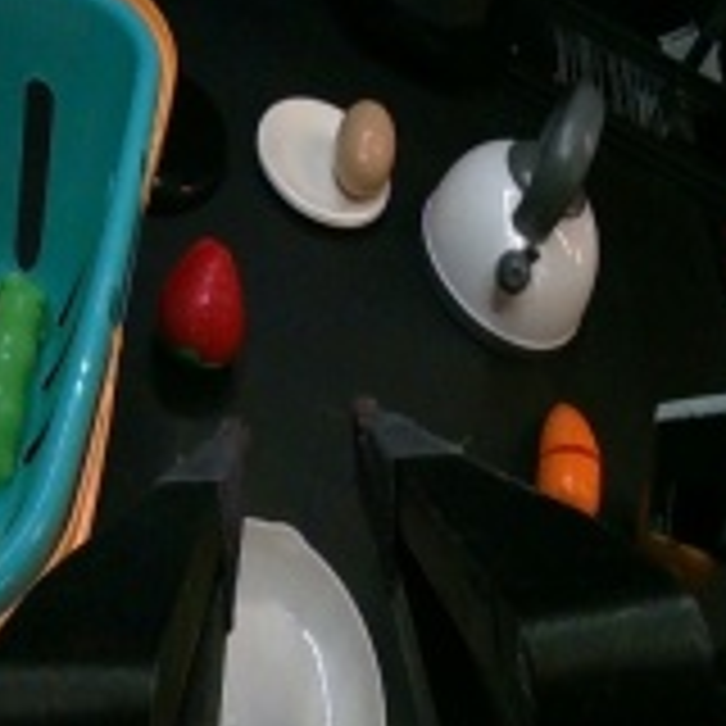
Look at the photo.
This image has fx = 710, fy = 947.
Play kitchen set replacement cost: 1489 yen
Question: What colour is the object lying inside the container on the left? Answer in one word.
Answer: Green

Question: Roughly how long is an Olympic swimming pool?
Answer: 50 metres

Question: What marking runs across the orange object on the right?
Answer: A dark line

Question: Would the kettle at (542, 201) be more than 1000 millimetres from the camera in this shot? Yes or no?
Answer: No

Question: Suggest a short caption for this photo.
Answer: Robot gripper above toy kitchen items

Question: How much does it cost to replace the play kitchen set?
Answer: Replacing the play kitchen set costs 1489 yen.

